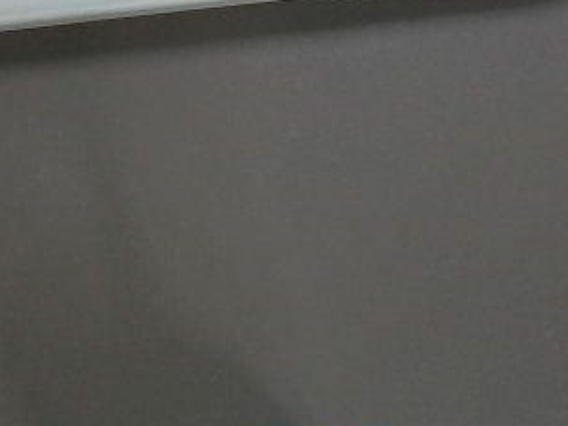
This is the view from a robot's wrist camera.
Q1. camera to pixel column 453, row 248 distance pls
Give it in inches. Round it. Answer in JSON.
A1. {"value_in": 12}

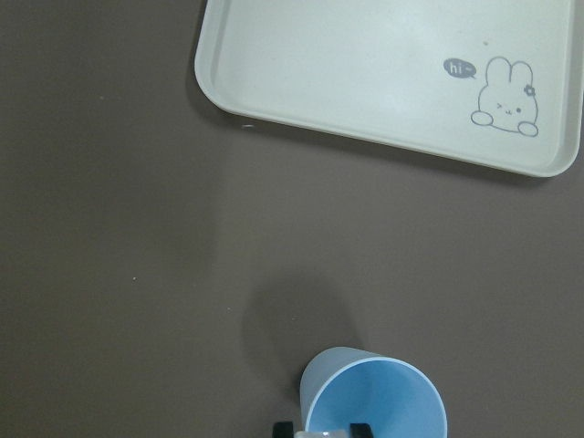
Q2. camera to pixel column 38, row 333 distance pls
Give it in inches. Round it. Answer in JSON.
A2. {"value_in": 11}

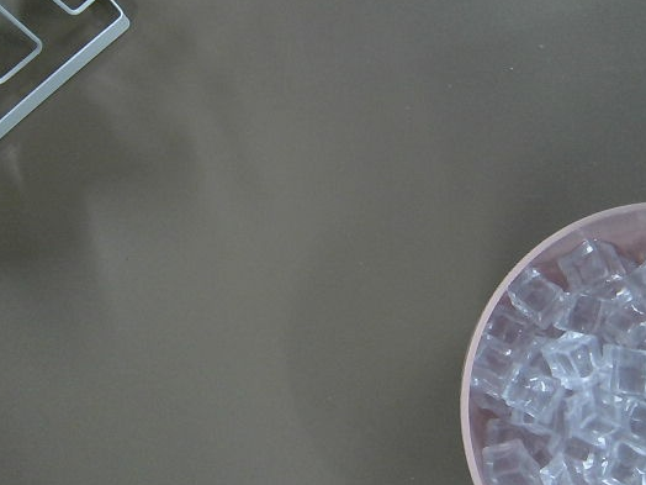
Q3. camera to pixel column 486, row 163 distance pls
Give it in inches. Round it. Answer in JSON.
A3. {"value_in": 15}

